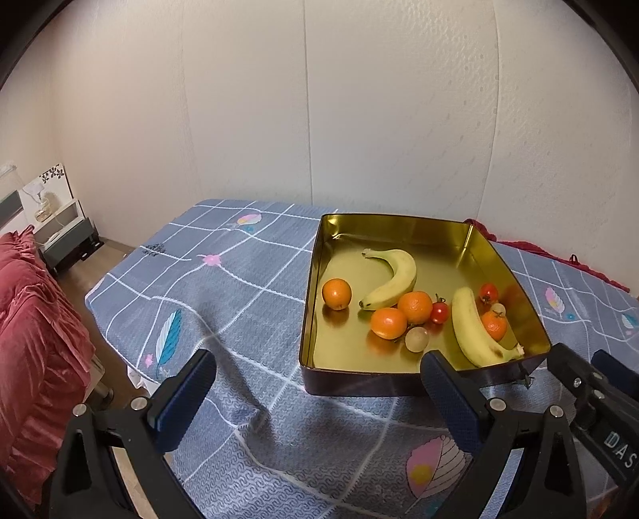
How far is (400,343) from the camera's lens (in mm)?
251

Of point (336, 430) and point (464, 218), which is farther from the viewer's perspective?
point (464, 218)

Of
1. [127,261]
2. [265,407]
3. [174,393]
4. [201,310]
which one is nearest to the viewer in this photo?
[174,393]

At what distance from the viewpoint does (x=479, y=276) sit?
0.333m

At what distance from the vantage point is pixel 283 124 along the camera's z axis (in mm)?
483

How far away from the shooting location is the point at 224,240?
42.4 cm

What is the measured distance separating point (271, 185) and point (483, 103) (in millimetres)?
539

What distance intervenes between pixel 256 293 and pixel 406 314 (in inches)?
7.50

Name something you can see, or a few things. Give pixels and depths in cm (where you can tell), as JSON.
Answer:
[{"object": "nightstand", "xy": [64, 235]}, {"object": "gold-lined tin", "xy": [393, 219], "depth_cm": 38.6}, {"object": "blue-grey checked cloth", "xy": [223, 287], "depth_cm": 31.8}]

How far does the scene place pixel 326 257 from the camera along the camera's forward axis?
14.85 inches

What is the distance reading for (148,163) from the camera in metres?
0.699

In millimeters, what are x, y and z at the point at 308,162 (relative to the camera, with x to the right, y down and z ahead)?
(-22, -268, 523)

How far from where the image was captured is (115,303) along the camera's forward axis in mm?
291

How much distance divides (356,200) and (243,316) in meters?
0.385

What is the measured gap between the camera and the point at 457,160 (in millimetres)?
394

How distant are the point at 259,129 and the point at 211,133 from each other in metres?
0.163

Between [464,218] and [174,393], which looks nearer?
[174,393]

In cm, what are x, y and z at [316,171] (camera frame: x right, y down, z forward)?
(-0.3, -24.8, 53.1)
